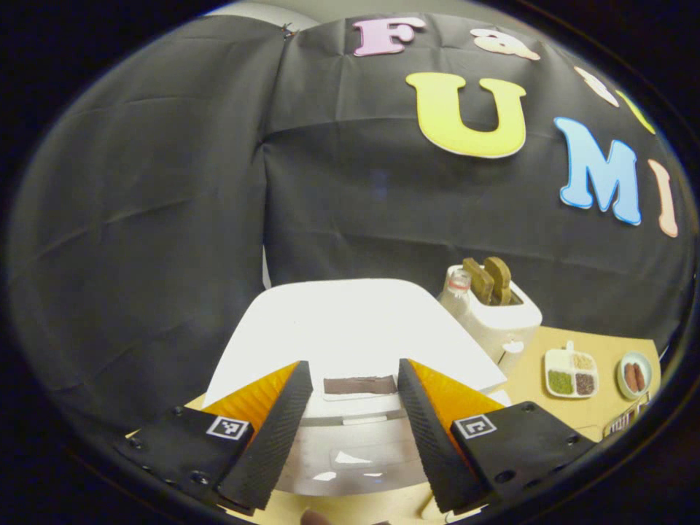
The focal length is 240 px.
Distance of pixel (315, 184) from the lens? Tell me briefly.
Maybe 28.0 in.

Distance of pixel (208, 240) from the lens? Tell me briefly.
Maybe 24.8 in.

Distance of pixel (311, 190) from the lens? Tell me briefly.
Maybe 28.4 in.

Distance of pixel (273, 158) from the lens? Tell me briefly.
Maybe 29.0 in.

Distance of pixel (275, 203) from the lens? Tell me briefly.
Maybe 31.2 in.

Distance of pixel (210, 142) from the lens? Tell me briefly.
Maybe 21.4 in.

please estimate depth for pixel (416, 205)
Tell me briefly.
23.8 in from the camera.

